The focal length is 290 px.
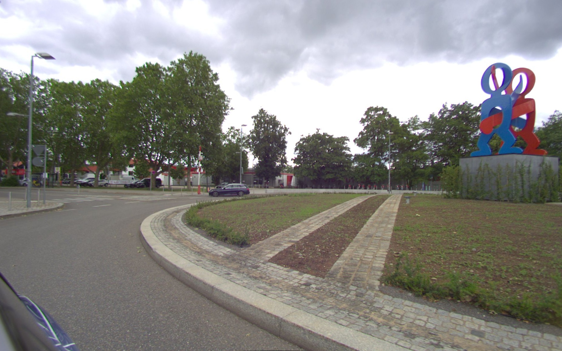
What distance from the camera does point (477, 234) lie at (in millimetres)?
6773

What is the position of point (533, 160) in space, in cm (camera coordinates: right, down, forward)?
(1285, -69, 1460)

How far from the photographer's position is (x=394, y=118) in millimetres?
55150

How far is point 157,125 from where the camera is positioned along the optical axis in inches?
1663

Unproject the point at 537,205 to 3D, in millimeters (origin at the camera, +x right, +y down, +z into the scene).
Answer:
(11660, 1364, 13067)

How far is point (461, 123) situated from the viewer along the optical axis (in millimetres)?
45423

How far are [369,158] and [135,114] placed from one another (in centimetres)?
4012

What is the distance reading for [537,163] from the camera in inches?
577

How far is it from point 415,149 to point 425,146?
4505 millimetres

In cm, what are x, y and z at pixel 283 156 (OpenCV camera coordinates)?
(142, -351, 6020)

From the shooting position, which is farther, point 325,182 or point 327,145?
point 325,182

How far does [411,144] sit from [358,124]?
33.0 feet

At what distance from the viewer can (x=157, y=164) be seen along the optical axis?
162 feet

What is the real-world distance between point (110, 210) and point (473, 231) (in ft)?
64.1

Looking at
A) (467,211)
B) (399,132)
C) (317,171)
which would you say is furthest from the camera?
(317,171)

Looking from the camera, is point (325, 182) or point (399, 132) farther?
point (325, 182)

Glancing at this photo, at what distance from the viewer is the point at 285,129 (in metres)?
60.7

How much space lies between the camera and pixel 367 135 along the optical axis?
52936 mm

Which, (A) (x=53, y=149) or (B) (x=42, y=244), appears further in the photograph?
(A) (x=53, y=149)

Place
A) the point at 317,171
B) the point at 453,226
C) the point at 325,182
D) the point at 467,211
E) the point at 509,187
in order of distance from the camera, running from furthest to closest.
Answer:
the point at 325,182 > the point at 317,171 > the point at 509,187 > the point at 467,211 > the point at 453,226

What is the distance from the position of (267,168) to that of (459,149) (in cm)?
3437

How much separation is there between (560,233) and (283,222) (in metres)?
6.78

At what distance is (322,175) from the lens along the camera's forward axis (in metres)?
55.2
